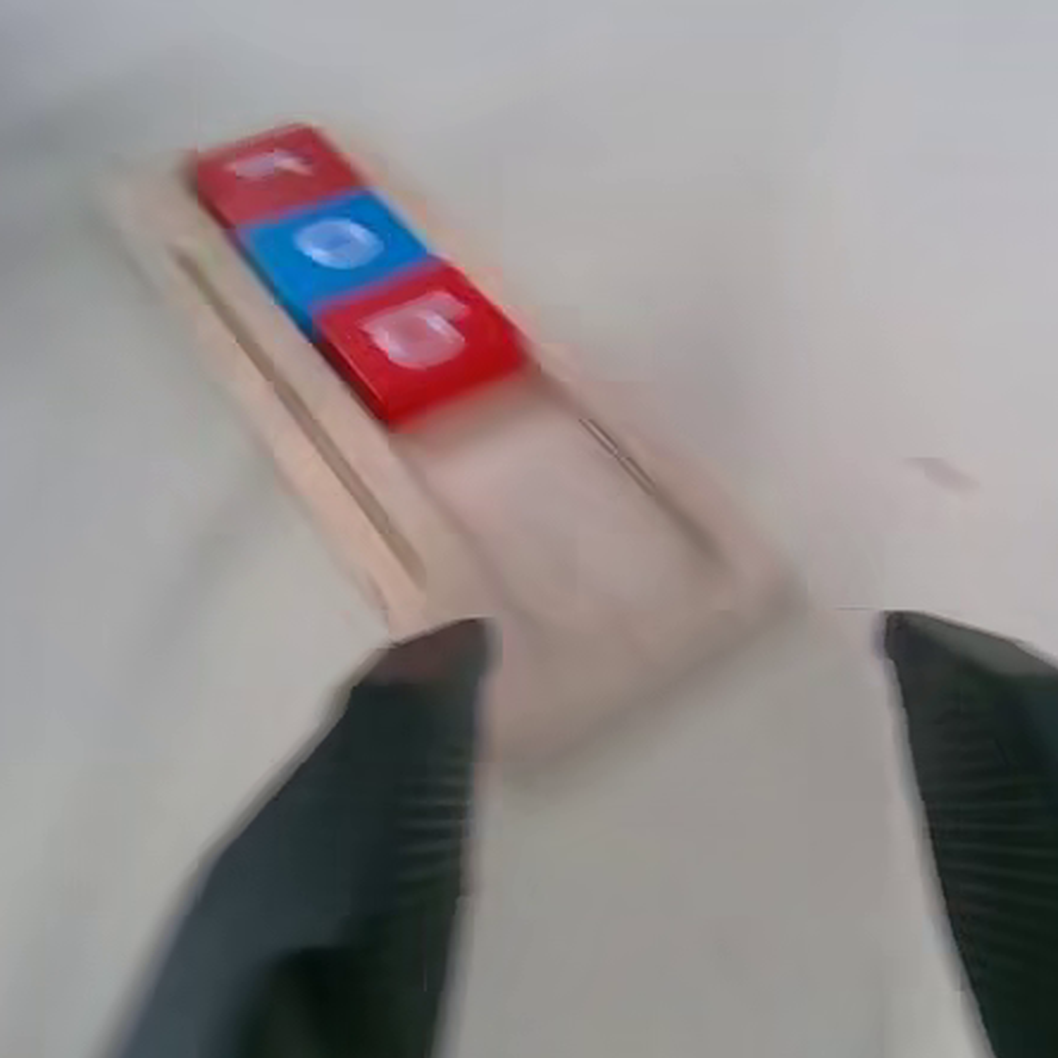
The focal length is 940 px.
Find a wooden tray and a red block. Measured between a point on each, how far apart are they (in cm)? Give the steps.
Wooden tray: at (520, 506), depth ≈ 16.8 cm
Red block: at (425, 339), depth ≈ 18.1 cm
Offset across the image ≈ 3.9 cm
Depth offset = 18.1 − 16.8 = 1.3 cm
Distance = √(offset across the image² + depth offset²) = √(3.9² + 1.3²) = 4.1 cm
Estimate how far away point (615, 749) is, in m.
0.138
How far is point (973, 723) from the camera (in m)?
0.080
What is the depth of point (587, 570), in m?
0.160
